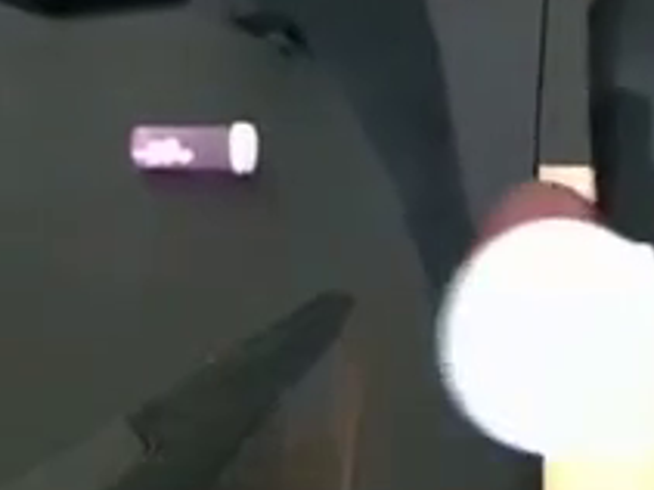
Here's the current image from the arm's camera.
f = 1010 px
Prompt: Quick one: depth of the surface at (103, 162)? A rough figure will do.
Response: approximately 0.58 m

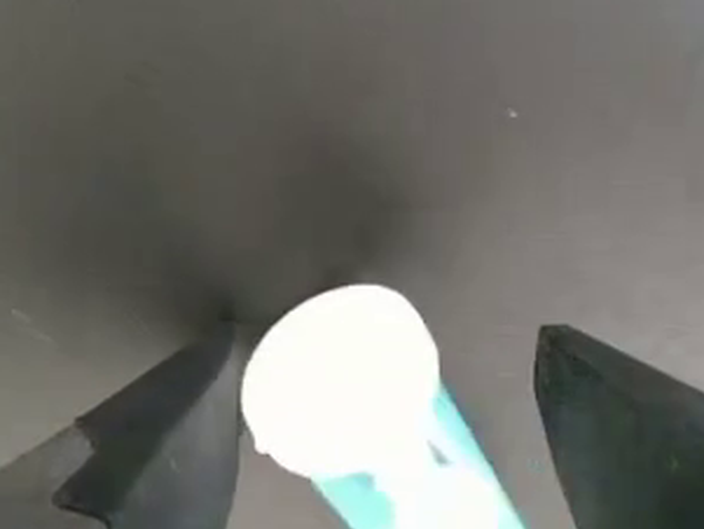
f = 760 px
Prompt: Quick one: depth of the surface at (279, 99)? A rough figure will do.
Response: approximately 0.10 m

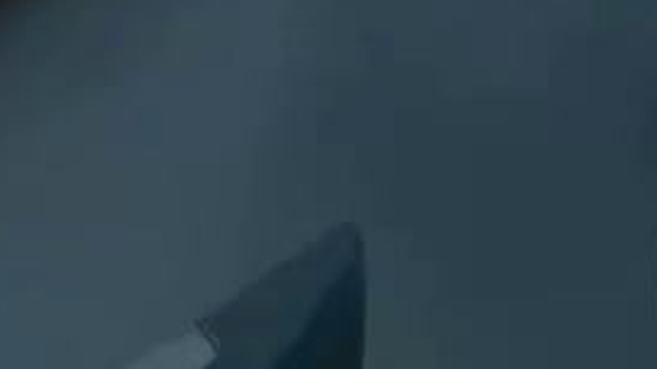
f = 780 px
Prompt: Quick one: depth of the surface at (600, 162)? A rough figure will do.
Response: approximately 0.41 m

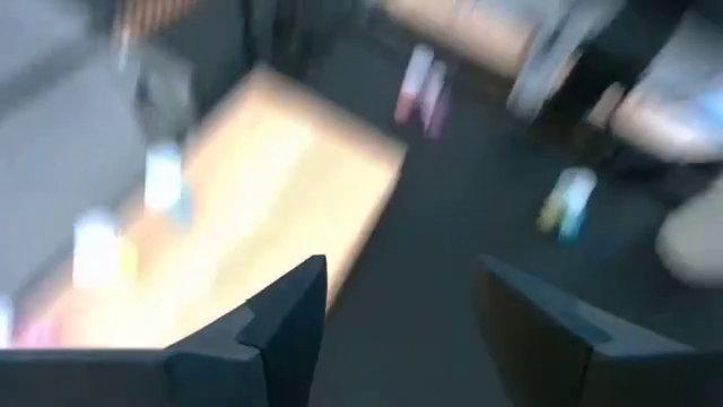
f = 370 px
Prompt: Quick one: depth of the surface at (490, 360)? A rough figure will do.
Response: approximately 0.38 m

